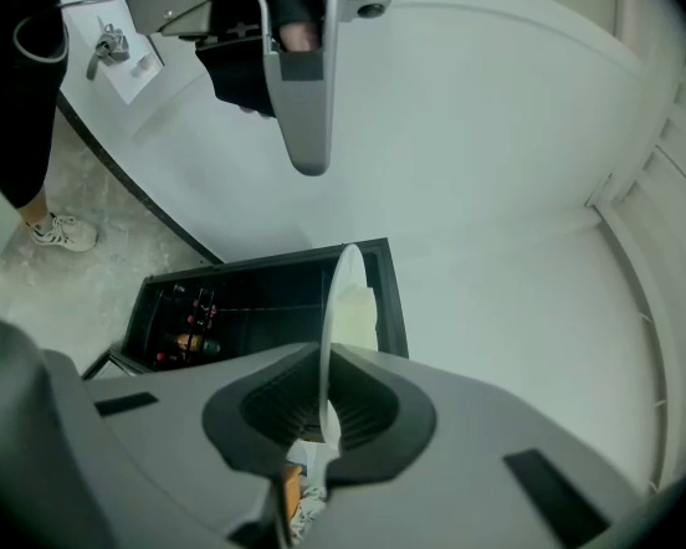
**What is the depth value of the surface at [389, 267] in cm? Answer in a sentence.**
The surface at [389, 267] lies at roughly 40.3 centimetres from the camera.

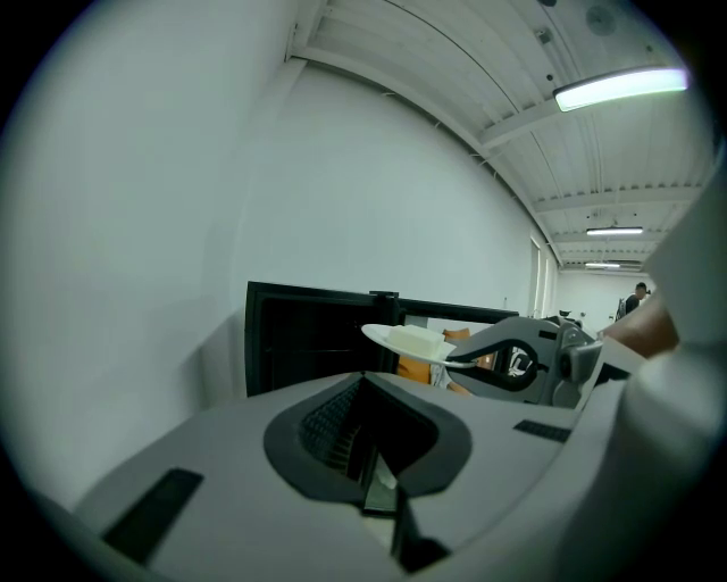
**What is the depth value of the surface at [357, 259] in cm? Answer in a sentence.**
The surface at [357, 259] lies at roughly 95.5 centimetres from the camera.

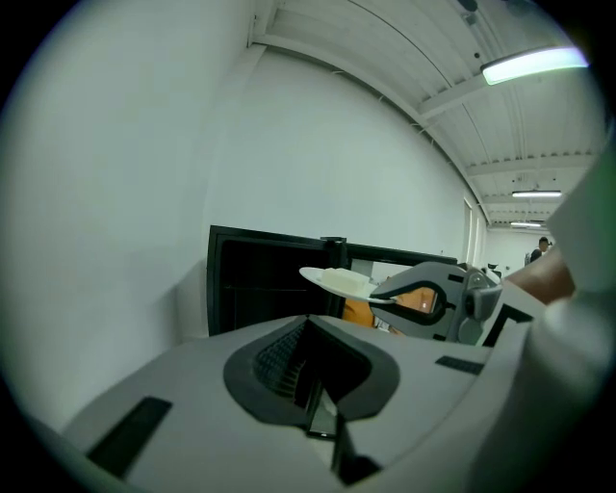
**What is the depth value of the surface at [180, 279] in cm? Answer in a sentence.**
The surface at [180, 279] lies at roughly 65.1 centimetres from the camera.

